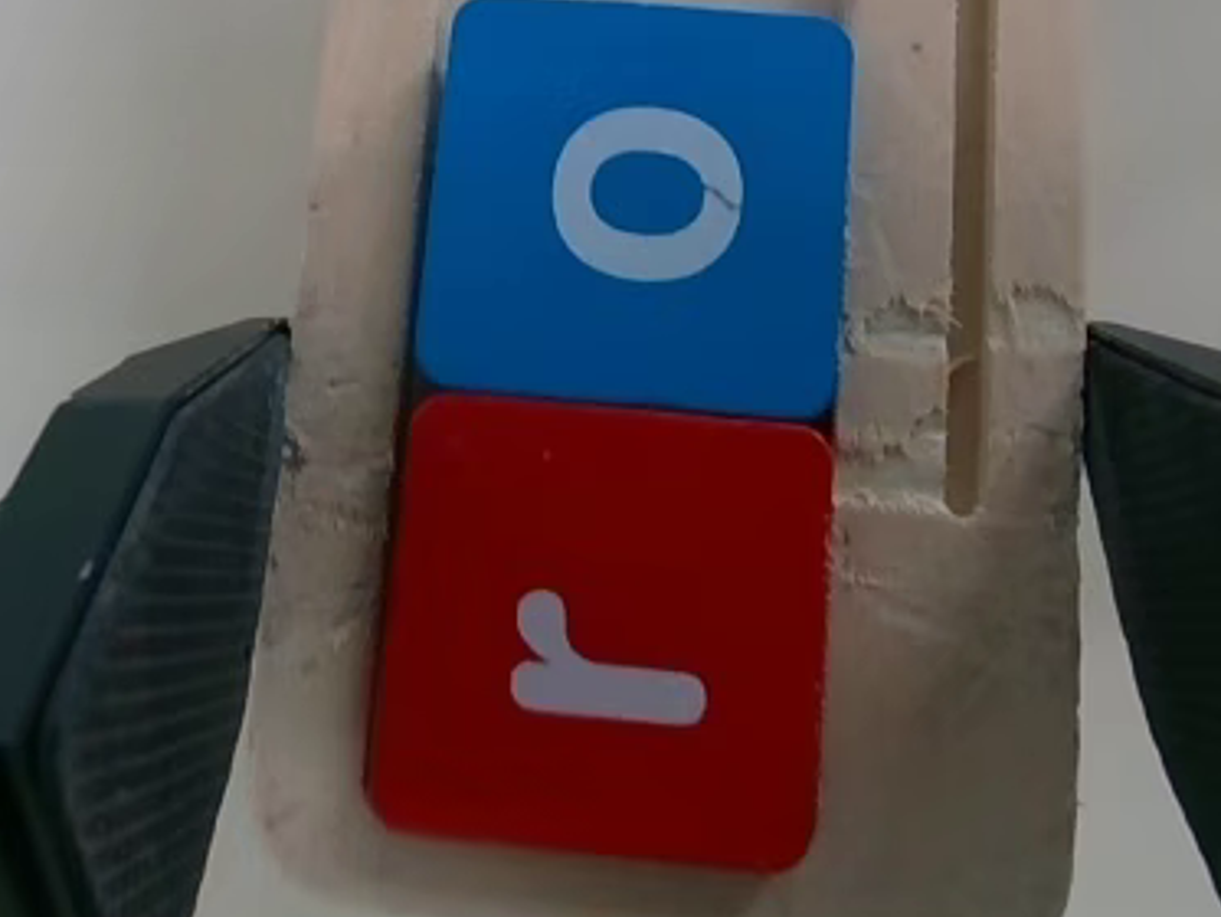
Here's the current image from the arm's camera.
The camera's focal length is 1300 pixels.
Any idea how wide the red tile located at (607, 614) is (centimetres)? 3.1
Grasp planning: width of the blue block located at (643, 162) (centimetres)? 3.1
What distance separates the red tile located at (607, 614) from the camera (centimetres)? 9.0
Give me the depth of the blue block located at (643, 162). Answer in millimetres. 99
